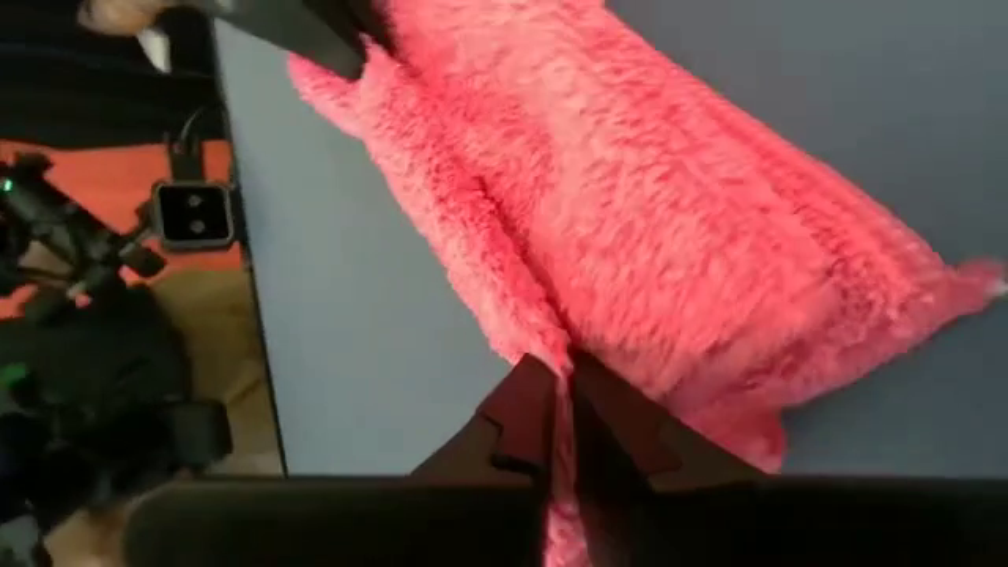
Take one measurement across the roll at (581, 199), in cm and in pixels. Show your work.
Physical size ≈ 14.0 cm
Edge pixels: (369, 57), (854, 381)
Apparent size = √((854 - 369)² + (381 - 57)²) = 583 px
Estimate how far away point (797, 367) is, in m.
0.09
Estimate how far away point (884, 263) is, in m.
0.08
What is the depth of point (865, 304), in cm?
8.4
